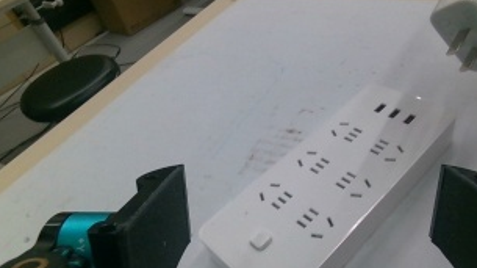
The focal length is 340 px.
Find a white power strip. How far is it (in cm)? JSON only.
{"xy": [288, 232], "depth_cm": 22.8}
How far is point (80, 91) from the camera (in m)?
1.00
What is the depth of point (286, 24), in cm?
50.5
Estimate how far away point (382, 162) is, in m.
0.25
